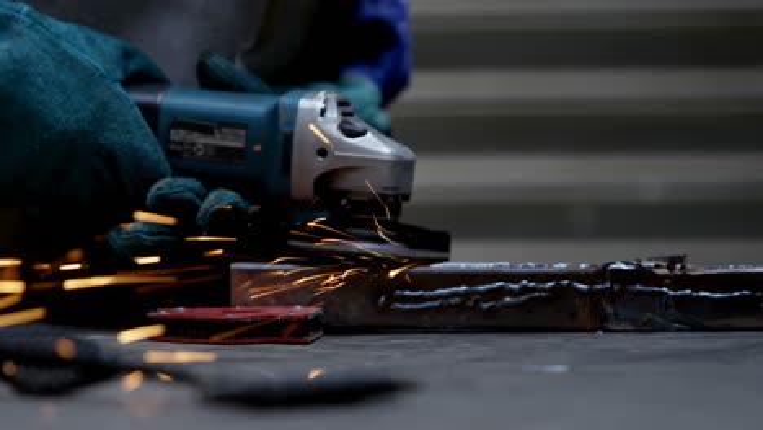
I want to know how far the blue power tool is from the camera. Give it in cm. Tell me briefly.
Estimated at 95.2 cm.
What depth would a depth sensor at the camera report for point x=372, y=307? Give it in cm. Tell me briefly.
Close to 89.4 cm.
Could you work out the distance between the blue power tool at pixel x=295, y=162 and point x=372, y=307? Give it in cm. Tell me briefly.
Best guess: 11.9 cm.
